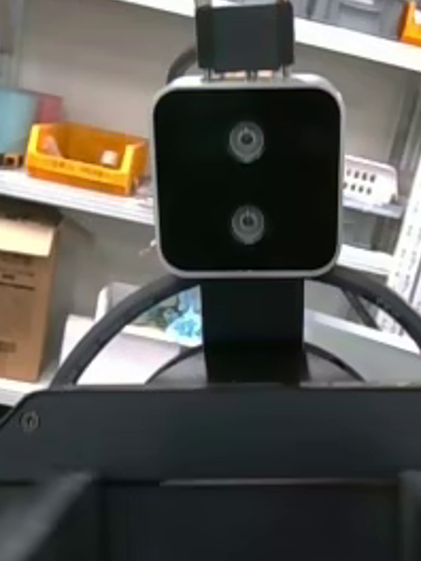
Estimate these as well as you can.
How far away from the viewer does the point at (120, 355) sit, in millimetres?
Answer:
Around 2482 mm.
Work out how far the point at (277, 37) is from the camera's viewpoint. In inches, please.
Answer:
It's roughly 7.7 in from the lens.
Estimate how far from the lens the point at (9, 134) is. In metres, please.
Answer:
The depth is 2.496 m.
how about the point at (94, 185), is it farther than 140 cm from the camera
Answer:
Yes.
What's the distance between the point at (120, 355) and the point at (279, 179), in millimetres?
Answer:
approx 2326 mm
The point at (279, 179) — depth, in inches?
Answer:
7.3 in, roughly.
